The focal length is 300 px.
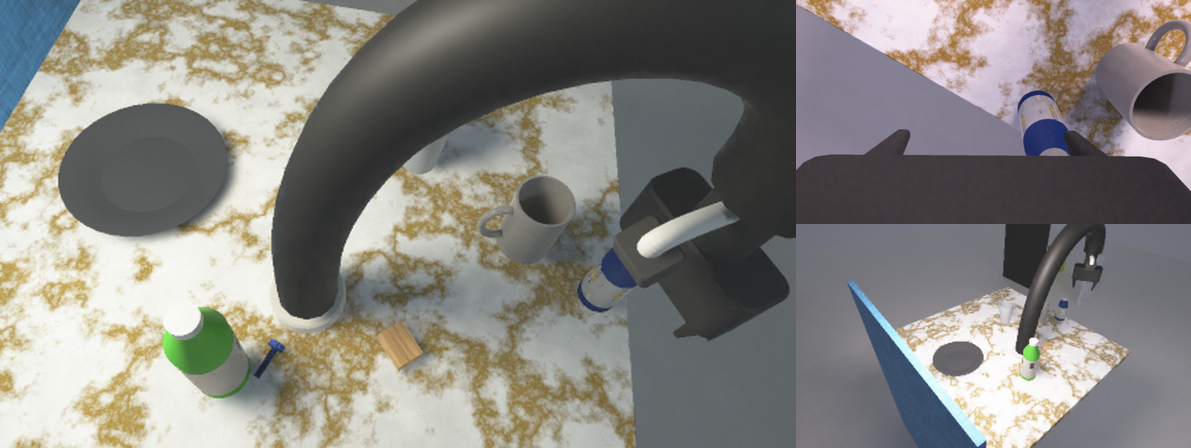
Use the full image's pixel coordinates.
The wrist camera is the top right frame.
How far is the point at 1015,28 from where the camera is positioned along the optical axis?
334 millimetres

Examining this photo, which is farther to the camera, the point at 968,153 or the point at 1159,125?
the point at 968,153

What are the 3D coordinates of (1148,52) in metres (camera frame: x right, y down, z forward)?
(0.157, -0.059, 0.299)

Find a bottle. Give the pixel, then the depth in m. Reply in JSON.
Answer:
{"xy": [1041, 125], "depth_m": 0.287}

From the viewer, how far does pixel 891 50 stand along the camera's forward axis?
13.56 inches

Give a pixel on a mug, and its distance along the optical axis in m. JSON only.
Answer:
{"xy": [1161, 96], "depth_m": 0.328}

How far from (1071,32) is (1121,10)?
0.189 feet

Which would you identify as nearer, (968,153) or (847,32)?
(847,32)

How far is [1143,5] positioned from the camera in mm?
323

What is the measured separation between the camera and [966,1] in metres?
0.32

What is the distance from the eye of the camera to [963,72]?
0.36m

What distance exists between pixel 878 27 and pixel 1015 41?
155mm

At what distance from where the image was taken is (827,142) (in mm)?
1205

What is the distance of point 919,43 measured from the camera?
341mm

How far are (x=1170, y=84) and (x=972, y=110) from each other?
2.851 ft

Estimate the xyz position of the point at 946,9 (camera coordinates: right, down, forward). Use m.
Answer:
(-0.052, -0.112, 0.325)

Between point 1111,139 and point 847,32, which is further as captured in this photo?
point 1111,139

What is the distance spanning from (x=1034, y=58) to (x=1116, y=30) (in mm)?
97

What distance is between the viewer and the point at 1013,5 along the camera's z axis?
323mm
